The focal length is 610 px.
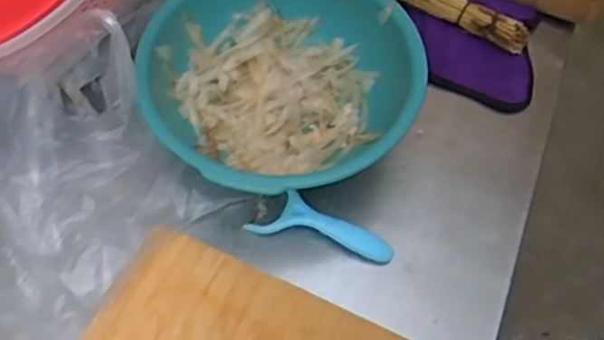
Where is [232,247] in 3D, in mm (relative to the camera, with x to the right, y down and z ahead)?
(-71, 78, 619)

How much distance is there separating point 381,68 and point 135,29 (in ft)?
0.875

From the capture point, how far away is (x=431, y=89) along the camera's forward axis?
0.721m

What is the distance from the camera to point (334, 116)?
0.674 m

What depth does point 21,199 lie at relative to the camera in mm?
528

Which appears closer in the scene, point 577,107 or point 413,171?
point 413,171

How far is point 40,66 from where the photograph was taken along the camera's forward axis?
0.526m

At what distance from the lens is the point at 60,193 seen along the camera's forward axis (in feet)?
1.738

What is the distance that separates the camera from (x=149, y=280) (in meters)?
0.555

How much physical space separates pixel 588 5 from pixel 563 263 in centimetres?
85.1

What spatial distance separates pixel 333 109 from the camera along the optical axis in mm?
673

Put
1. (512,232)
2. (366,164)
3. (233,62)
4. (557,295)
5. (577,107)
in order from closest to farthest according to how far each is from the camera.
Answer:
(366,164), (512,232), (233,62), (557,295), (577,107)

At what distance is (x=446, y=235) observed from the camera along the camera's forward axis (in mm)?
632

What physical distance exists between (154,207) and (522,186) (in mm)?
375

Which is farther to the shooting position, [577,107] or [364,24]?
[577,107]

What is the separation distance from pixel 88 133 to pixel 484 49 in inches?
18.37

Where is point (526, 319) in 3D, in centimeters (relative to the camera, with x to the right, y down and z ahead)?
(48.5, 32.3, 138.4)

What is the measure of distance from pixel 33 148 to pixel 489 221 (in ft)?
1.449

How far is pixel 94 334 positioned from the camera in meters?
0.544

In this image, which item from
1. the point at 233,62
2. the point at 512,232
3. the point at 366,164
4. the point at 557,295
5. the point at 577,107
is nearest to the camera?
the point at 366,164

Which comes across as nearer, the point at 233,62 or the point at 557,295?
the point at 233,62

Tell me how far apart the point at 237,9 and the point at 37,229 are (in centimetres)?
33.2

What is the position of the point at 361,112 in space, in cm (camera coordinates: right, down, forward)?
(6.4, -6.4, 67.4)
